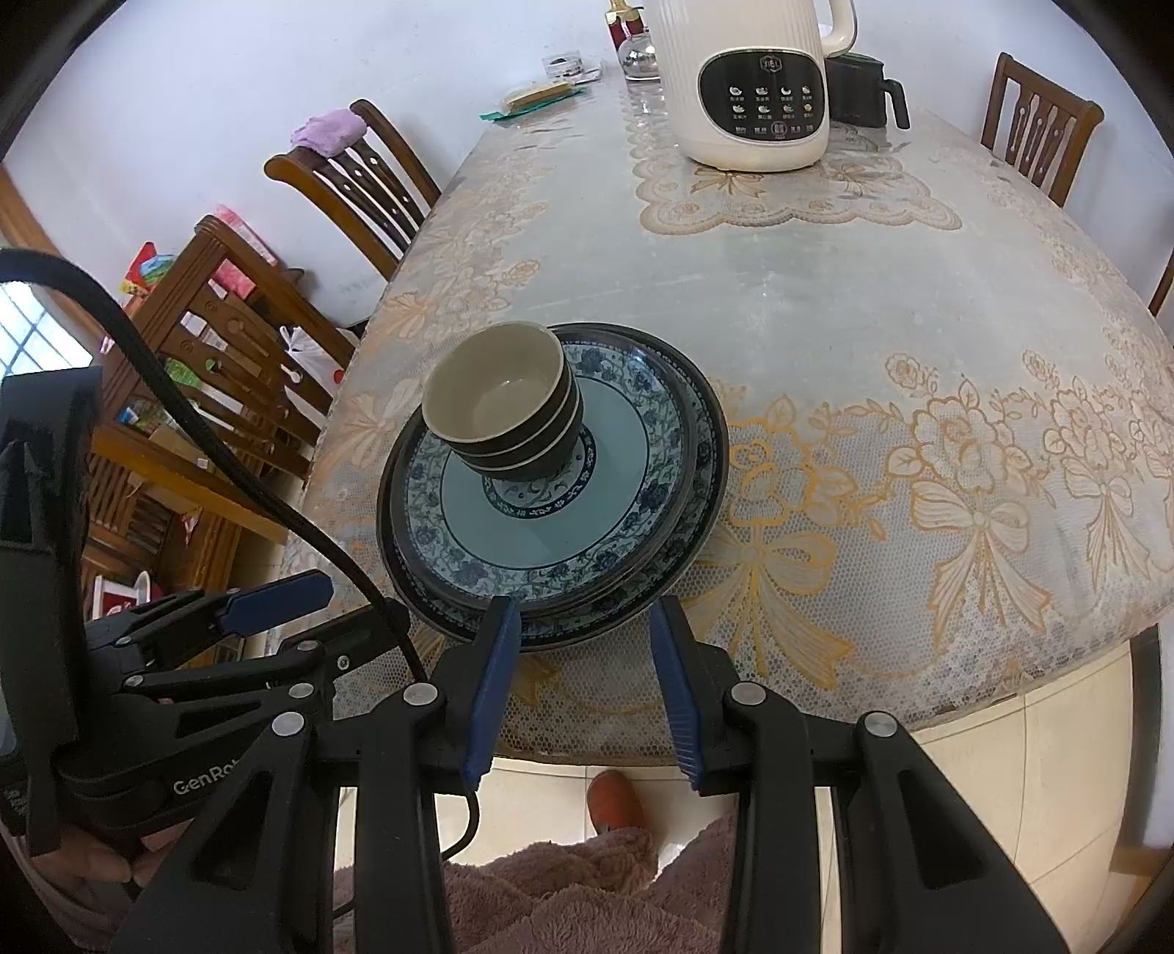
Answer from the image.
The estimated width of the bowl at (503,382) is six centimetres.
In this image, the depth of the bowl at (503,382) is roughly eighteen centimetres.
